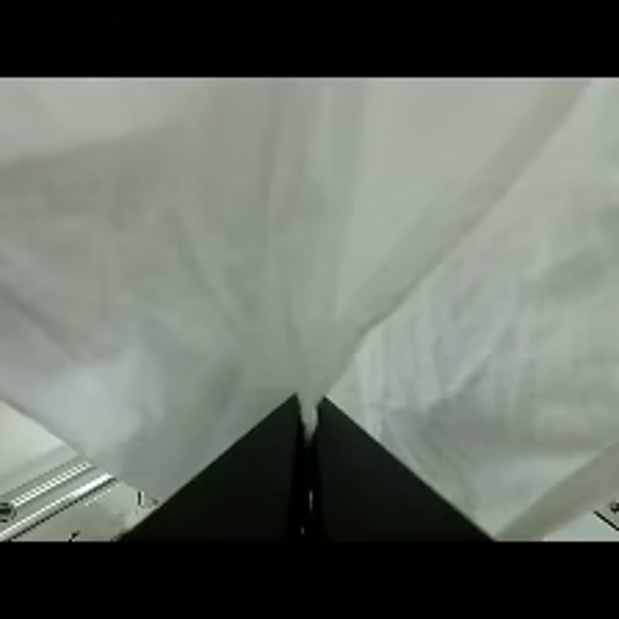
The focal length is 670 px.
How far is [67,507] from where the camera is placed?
12.42 inches

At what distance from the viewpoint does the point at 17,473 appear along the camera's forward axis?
0.29 metres

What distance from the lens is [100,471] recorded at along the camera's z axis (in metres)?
0.33

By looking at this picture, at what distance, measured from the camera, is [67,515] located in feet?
1.03
